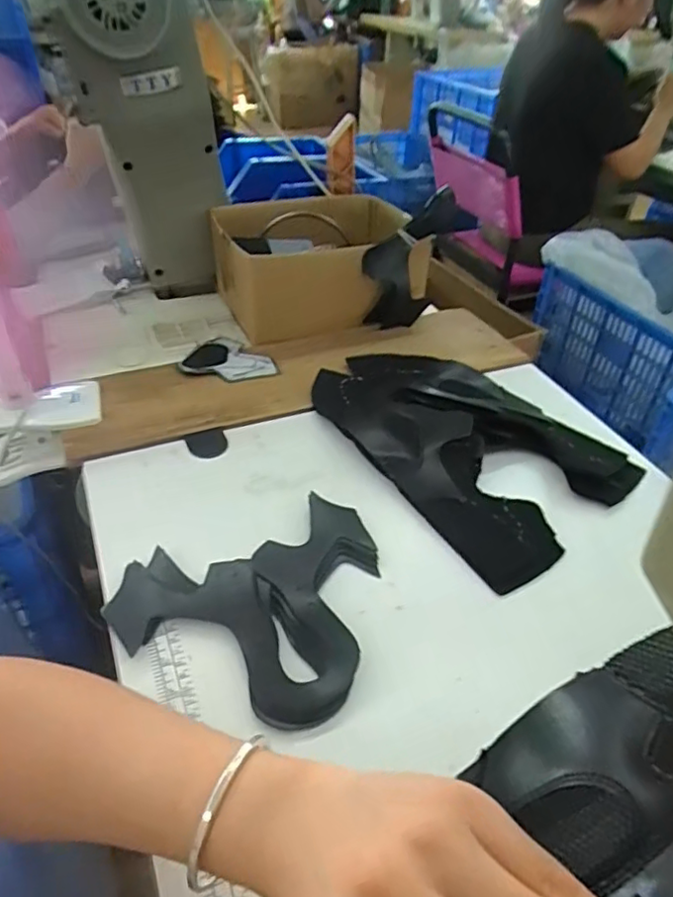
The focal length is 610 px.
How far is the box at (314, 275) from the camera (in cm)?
86.2
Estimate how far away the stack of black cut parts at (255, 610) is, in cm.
49.3
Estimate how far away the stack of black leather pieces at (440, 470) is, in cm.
63.7
